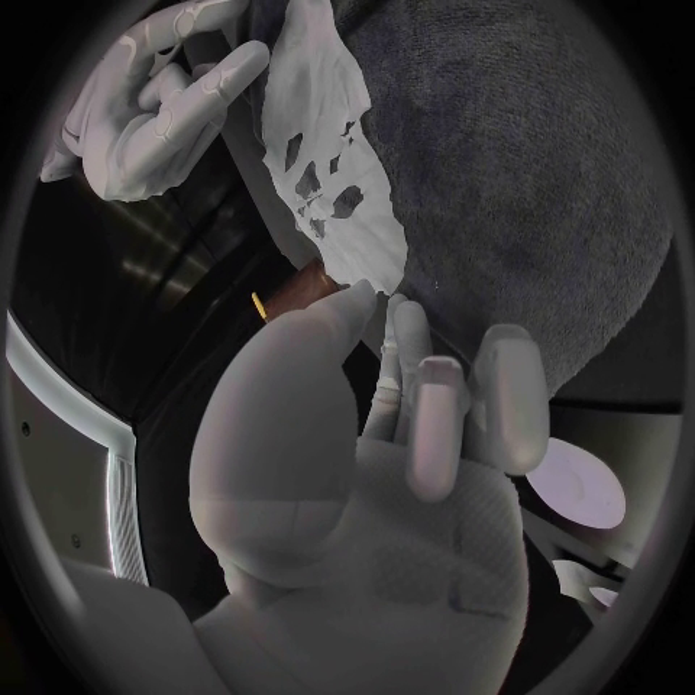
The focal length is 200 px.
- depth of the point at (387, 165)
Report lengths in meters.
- approximately 0.088 m
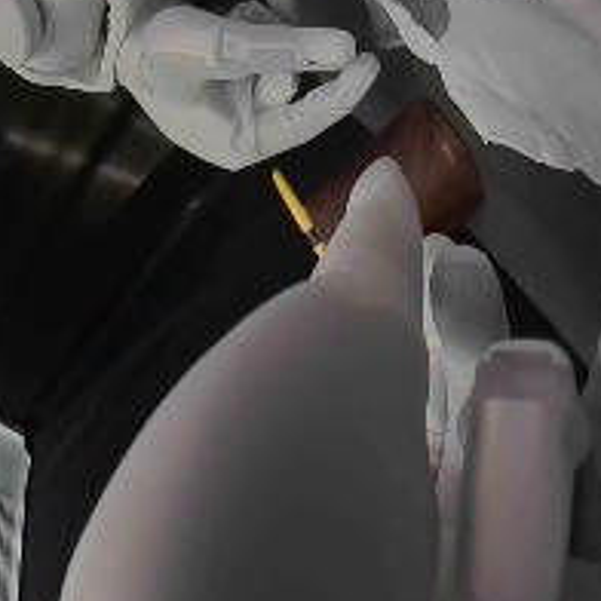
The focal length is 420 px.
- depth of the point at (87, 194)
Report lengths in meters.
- approximately 1.074 m
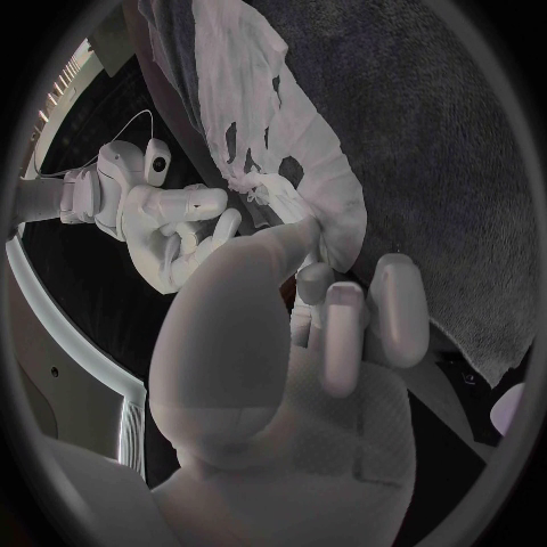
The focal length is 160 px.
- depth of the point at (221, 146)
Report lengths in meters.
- approximately 0.157 m
